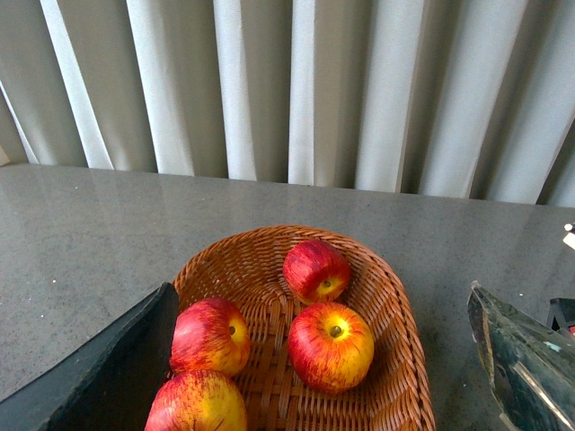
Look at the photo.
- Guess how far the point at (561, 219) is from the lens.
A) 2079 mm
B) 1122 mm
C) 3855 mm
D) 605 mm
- D
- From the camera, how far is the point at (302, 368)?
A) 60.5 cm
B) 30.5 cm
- B
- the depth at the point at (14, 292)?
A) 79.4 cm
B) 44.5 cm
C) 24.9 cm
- B
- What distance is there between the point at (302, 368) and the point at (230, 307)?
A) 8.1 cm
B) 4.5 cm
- A
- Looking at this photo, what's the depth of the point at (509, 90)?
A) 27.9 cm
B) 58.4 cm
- B
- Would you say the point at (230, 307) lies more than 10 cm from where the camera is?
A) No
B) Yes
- B
